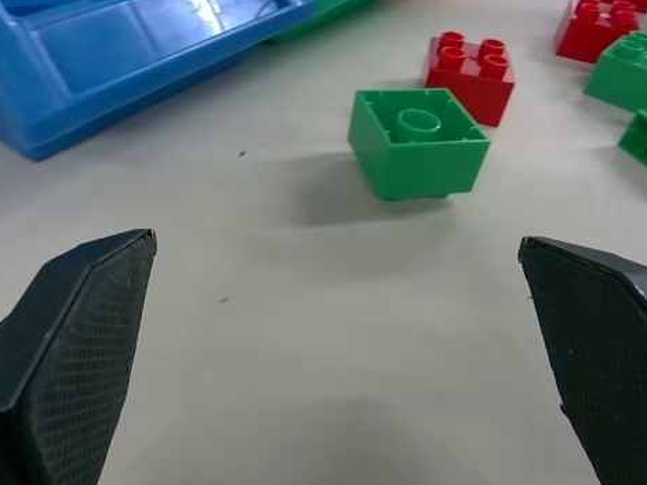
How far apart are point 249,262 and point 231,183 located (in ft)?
0.119

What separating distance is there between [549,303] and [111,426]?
73mm

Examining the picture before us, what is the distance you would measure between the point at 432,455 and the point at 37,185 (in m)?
0.135

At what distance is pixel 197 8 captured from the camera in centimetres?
17.2

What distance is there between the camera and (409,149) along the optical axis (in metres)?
0.157

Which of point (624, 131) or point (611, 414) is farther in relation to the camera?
point (624, 131)

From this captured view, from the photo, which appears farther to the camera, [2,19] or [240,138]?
[240,138]

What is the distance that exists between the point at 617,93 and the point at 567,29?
5.2 centimetres

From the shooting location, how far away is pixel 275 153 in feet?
0.616

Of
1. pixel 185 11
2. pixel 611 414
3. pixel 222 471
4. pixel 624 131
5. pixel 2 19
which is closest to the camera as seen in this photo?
pixel 611 414

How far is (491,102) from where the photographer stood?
0.213 meters

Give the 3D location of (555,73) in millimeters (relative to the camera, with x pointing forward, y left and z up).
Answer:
(268, -114, 84)

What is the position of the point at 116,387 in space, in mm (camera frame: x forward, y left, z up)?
(80, 31, -22)

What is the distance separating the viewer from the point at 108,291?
7.8 centimetres

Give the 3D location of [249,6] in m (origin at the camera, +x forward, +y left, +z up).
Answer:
(0.188, 0.026, 0.084)

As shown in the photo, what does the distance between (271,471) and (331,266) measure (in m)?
0.062

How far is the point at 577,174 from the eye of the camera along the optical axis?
0.666 ft

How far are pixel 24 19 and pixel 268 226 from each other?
8.4cm

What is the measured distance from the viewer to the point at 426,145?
157 millimetres

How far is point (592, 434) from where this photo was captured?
0.080 m

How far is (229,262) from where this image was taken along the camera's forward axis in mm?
148

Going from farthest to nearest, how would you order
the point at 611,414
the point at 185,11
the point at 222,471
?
the point at 185,11
the point at 222,471
the point at 611,414

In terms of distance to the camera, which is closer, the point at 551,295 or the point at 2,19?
the point at 551,295
